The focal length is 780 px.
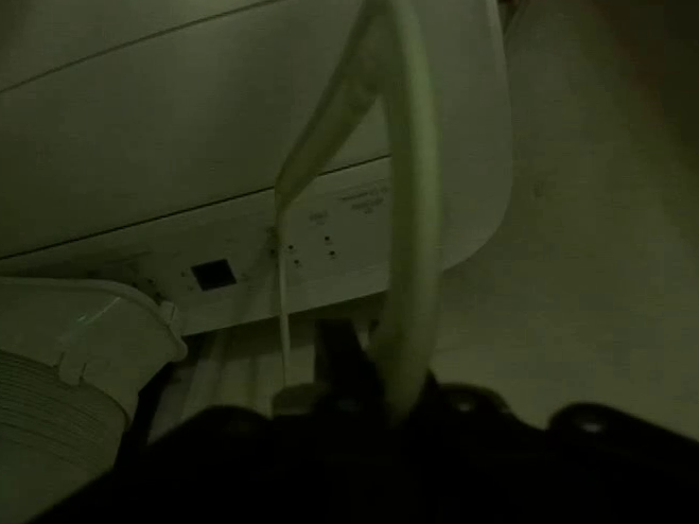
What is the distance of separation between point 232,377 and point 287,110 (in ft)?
0.894

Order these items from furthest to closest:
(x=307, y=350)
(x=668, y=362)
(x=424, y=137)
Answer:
1. (x=307, y=350)
2. (x=668, y=362)
3. (x=424, y=137)

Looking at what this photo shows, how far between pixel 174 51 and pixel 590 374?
356 mm

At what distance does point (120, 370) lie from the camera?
0.504 metres

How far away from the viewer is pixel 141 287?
1.730 ft

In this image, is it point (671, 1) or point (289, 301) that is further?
point (671, 1)

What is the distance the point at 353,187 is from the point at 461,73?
91mm

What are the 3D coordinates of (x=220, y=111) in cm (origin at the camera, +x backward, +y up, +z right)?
(-45.7, 8.9, -7.7)

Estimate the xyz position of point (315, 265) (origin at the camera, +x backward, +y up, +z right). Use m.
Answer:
(-0.521, -0.003, -0.024)

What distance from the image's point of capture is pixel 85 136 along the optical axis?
1.527ft

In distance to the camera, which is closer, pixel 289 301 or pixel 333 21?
pixel 333 21

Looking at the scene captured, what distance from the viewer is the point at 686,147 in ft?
2.352

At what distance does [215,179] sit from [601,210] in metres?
0.354

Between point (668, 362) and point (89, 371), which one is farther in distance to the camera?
point (668, 362)

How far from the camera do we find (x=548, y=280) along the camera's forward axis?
641mm

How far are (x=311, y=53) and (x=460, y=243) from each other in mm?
155

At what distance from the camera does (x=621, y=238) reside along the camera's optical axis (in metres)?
0.657

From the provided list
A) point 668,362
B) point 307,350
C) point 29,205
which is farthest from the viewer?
point 307,350

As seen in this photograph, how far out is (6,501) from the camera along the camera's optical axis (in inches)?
17.20

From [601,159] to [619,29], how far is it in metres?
0.231

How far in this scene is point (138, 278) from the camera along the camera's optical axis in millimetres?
522

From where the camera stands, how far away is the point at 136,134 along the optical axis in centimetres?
46.4

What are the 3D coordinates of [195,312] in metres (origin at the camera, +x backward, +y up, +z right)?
(-0.545, -0.036, -0.110)
